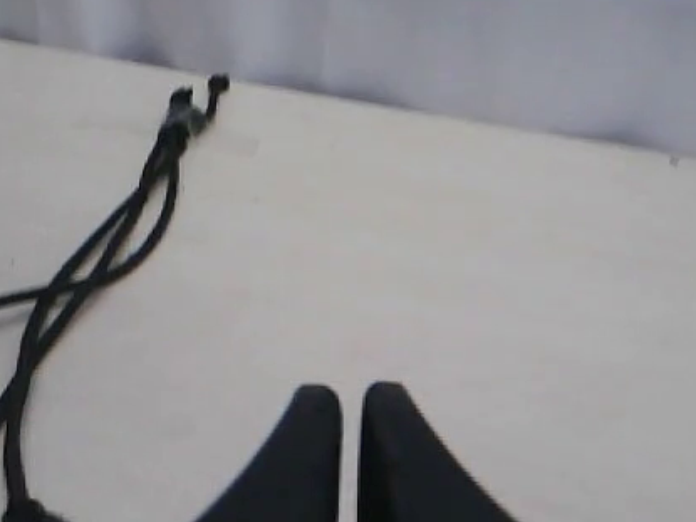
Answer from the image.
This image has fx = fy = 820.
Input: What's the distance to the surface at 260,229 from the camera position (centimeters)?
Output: Somewhere near 53.0cm.
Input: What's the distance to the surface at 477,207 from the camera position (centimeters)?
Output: Somewhere near 58.0cm.
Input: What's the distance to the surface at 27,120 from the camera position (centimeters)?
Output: Somewhere near 62.4cm.
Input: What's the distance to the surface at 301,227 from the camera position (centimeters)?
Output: Somewhere near 53.7cm.
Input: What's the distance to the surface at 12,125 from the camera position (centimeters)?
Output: Somewhere near 61.4cm.
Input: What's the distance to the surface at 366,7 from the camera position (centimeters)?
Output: Somewhere near 67.4cm.
